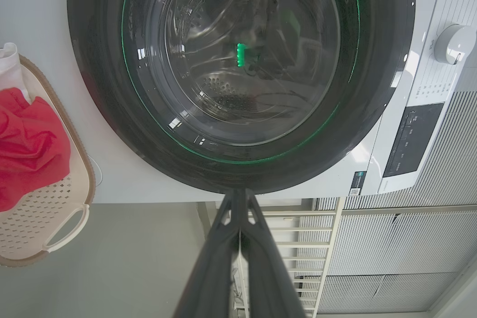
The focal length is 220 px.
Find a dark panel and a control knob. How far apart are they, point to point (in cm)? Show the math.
Dark panel: at (411, 138), depth ≈ 43.7 cm
Control knob: at (454, 42), depth ≈ 32.8 cm
Offset in the image plane ≈ 13.5 cm
Depth offset = 43.7 - 32.8 = 10.9 cm
Total distance = sqrt(offset in the image plane^2 + depth offset^2) = sqrt(13.5^2 + 10.9^2) = 17.4 cm
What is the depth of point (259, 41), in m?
0.356
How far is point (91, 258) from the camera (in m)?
0.635
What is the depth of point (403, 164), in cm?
47.4
